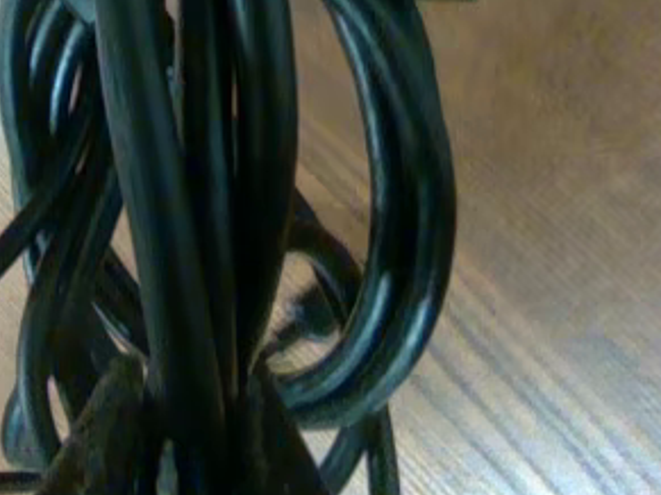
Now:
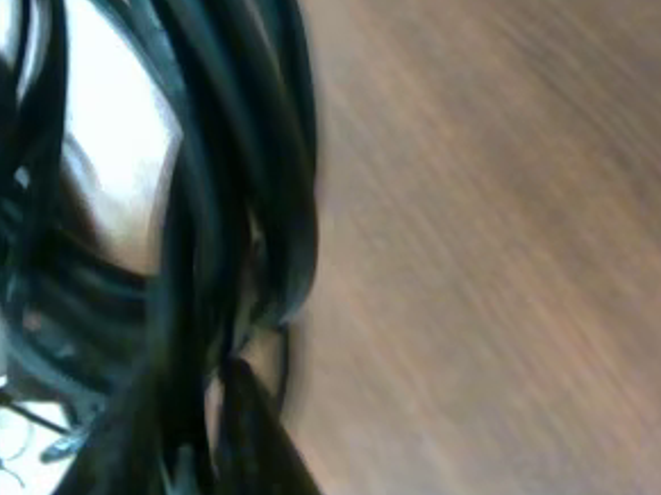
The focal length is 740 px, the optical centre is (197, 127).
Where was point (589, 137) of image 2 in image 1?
hidden
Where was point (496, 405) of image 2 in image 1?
out of view
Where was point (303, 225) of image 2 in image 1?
on the gripper
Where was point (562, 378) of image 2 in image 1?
hidden
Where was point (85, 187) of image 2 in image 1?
out of view
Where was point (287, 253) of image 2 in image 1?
on the gripper
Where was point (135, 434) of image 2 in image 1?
on the gripper
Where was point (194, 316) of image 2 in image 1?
on the gripper
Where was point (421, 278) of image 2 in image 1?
out of view
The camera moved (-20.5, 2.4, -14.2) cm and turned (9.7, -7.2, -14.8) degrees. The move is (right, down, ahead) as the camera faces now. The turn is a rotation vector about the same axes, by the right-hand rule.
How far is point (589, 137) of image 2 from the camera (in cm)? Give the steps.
Match in image 1: hidden, so can't triangulate
Depth by eye ≈ 39.2 cm
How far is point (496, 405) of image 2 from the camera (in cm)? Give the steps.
Match in image 1: out of view, so can't triangulate
Depth by eye ≈ 39.7 cm
